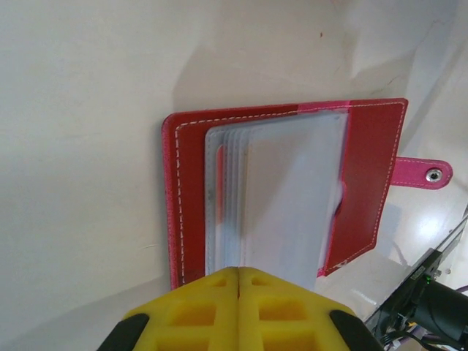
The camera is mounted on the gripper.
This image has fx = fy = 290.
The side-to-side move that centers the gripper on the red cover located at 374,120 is 7 centimeters to the right.
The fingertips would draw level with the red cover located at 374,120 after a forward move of 8 centimeters.
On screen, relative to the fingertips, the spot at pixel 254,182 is higher.
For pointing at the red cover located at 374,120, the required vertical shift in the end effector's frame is up.
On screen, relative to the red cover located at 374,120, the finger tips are lower.
